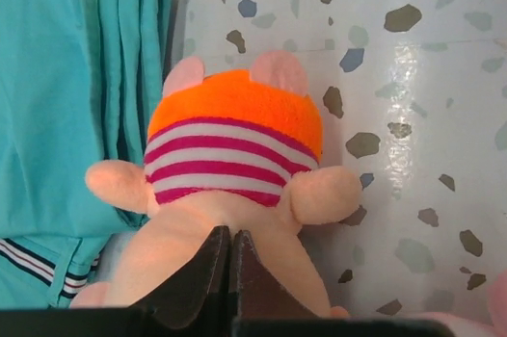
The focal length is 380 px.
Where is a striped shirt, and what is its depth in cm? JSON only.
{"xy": [246, 159], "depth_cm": 16.3}
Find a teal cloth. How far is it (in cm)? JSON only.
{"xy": [51, 53], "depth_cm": 27.0}
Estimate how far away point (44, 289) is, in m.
0.292
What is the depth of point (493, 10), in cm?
18.4
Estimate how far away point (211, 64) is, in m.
0.260
